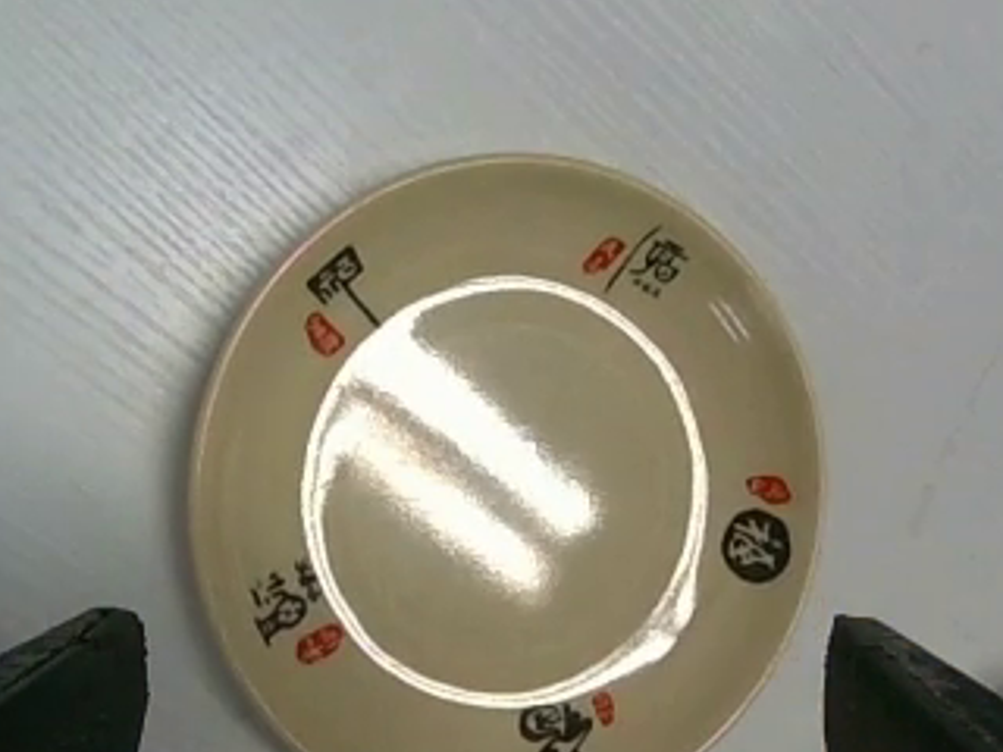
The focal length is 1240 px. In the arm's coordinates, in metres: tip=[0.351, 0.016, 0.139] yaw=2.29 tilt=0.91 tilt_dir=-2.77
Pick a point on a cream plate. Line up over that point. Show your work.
Cream plate: pixel (506, 459)
Where the gripper would land: (270, 555)
Error right in the picture ~ 0.054 m
Error up in the picture ~ 0.021 m
Picture right, in the arm's axes = (cos(yaw), sin(yaw)) = (cos(2.29), sin(2.29)) = (-0.659, 0.752)
Picture up, in the arm's axes = (-sin(yaw), cos(yaw)) = (-0.752, -0.659)
Move = error right * picture right + error up * picture up = 0.054 * (-0.659, 0.752) + 0.021 * (-0.752, -0.659) = (-0.051, 0.027) m
Target = tip + move = (0.351, 0.016) + (-0.051, 0.027) = (0.300, 0.043) m
Length of the move = sqrt((-0.051)**2 + 0.027**2) = 0.058 m
Lined up before moving (within 0.02 m)? 0.058 >= 0.02, so no
